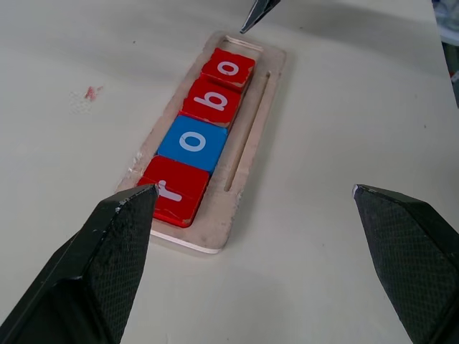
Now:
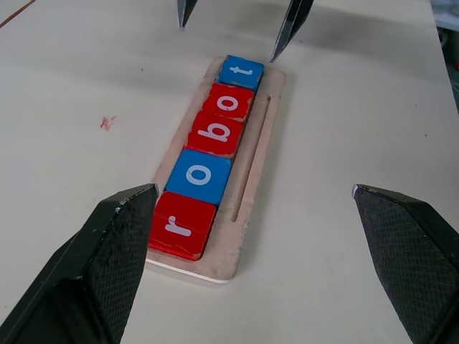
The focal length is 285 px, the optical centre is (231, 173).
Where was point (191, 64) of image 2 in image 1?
[190, 36]
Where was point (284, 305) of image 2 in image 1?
[276, 280]
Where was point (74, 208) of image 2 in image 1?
[56, 166]
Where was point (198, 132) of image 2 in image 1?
[194, 98]
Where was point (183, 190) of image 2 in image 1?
[175, 155]
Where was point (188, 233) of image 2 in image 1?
[179, 199]
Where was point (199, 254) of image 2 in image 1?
[188, 220]
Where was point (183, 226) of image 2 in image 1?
[174, 191]
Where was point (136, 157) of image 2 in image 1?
[126, 120]
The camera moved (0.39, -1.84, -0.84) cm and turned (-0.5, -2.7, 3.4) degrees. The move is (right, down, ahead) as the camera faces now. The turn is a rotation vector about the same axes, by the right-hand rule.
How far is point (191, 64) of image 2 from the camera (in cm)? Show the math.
In image 1: (190, 36)
Lens distortion: small
Without the rotation = (190, 36) rotated by (0.5, 2.7, -3.4) degrees = (195, 36)
Shift in y = 36 - 64 = -28 px
Pixels from centre = 36 - 173 = -137 px
Depth = (focal length × move down - pixels from centre × move ahead) / shift = (285 × (-1.84) - (-137) × (-0.84)) / (-28) = (-524.4 - 115.08) / (-28) = -639.48 / (-28) = 22.8 cm
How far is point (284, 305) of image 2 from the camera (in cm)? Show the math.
In image 1: (276, 280)
Lens distortion: small
Without the rotation = (276, 280) rotated by (0.5, 2.7, -3.4) degrees = (296, 275)
Shift in y = 275 - 305 = -30 px
Pixels from centre = 275 - 173 = 102 px
Depth = (focal length × move down - pixels from centre × move ahead) / shift = (285 × (-1.84) - 102 × (-0.84)) / (-30) = (-524.4 - (-85.68)) / (-30) = -438.72 / (-30) = 14.6 cm
